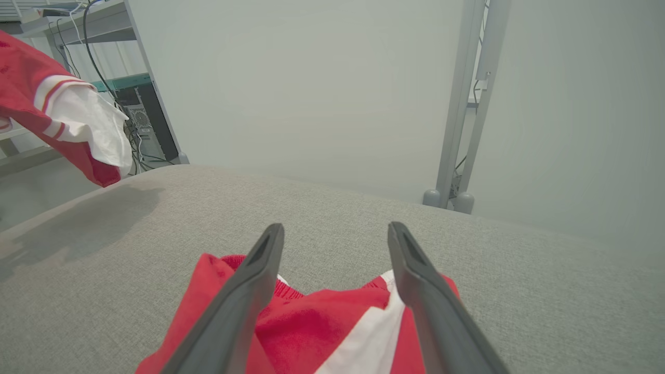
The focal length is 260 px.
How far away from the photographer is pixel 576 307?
193 millimetres

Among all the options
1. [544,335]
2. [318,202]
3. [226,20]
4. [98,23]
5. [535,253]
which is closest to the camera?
[544,335]

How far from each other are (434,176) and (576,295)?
16.90 inches

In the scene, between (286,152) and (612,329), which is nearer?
(612,329)

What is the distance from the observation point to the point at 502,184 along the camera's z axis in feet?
1.811

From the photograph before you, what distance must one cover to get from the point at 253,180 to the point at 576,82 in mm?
581

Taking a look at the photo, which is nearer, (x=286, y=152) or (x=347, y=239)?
(x=347, y=239)

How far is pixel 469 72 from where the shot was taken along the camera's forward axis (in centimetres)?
48.3

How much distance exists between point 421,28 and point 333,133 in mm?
290

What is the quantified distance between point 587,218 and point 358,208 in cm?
50.9

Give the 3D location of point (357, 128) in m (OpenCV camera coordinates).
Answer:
(0.061, -0.196, 0.629)

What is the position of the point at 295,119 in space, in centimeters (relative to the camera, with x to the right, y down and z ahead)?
(-10.0, -24.0, 69.3)

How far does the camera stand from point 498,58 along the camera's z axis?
45.3cm

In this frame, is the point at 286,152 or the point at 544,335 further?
the point at 286,152

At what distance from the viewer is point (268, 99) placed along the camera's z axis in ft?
2.300

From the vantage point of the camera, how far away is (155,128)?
148.5 centimetres

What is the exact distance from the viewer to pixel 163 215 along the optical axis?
1.115ft

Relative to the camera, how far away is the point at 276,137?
2.472ft

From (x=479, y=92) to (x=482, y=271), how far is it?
41.5 cm

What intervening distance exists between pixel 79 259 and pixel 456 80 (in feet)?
2.118

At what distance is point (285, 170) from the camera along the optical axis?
2.624 ft

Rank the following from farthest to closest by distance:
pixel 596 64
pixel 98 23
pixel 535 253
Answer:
1. pixel 98 23
2. pixel 596 64
3. pixel 535 253

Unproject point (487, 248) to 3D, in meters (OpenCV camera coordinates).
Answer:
(0.160, 0.042, 0.261)
